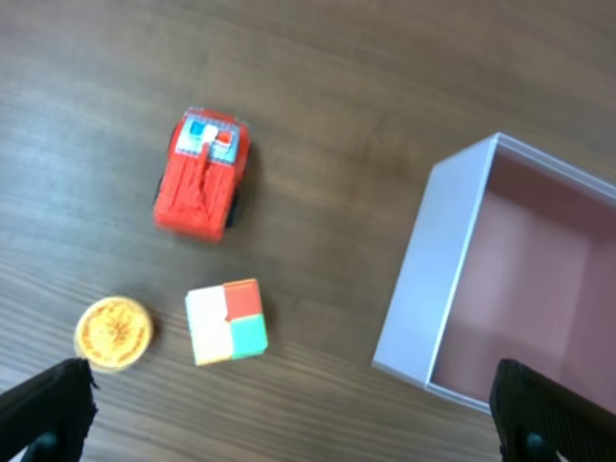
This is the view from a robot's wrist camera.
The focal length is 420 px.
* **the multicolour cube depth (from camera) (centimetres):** 29.2
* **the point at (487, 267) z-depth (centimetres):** 39.9
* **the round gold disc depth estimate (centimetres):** 29.6
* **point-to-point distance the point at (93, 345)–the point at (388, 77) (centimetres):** 34.3
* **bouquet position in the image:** no bouquet in view
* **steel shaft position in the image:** not in frame
